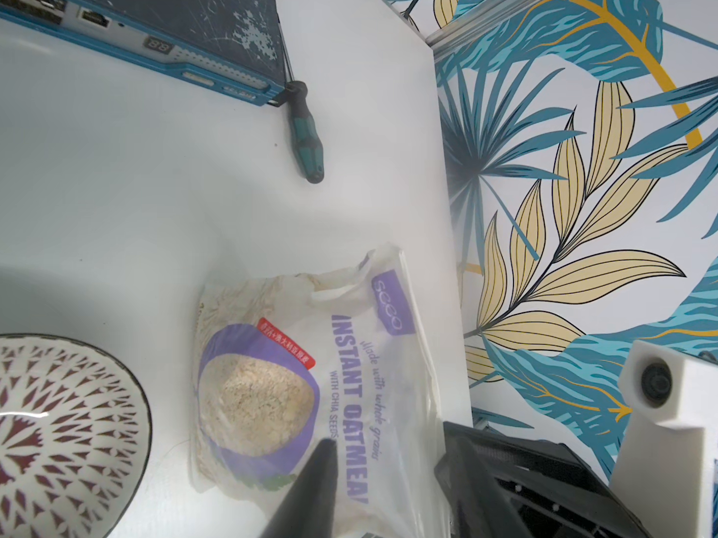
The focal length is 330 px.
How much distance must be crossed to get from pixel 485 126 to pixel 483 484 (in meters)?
0.676

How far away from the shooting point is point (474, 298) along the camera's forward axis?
657mm

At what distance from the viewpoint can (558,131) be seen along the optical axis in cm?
53.7

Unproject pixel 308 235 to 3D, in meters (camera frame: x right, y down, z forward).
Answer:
(-0.054, -0.036, 0.374)

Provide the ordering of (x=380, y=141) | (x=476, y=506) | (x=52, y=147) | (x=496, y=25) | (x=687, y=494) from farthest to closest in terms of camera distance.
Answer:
(x=496, y=25) > (x=380, y=141) > (x=52, y=147) > (x=687, y=494) > (x=476, y=506)

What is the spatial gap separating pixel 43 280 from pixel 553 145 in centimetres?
65.7

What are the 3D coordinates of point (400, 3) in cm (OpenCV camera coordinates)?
(7.7, -45.5, 58.9)

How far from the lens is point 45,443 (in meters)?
0.207

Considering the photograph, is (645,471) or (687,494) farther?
(645,471)

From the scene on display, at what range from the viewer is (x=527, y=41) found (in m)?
0.568

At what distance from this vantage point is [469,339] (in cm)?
66.8

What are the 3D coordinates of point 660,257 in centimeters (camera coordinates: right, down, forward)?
(44.9, -1.6, 44.5)

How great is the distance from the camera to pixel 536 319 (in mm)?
572

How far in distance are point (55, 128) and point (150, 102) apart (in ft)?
0.213

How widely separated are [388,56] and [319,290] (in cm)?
49.1

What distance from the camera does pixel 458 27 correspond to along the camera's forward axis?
2.075ft

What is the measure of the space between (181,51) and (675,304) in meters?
0.653

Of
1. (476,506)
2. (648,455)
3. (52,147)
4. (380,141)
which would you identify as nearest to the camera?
(476,506)

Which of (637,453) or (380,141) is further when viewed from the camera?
(380,141)

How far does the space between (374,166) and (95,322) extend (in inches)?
13.89

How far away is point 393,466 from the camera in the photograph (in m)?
0.156

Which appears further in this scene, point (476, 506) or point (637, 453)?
point (637, 453)

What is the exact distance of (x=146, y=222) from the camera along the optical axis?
10.46 inches
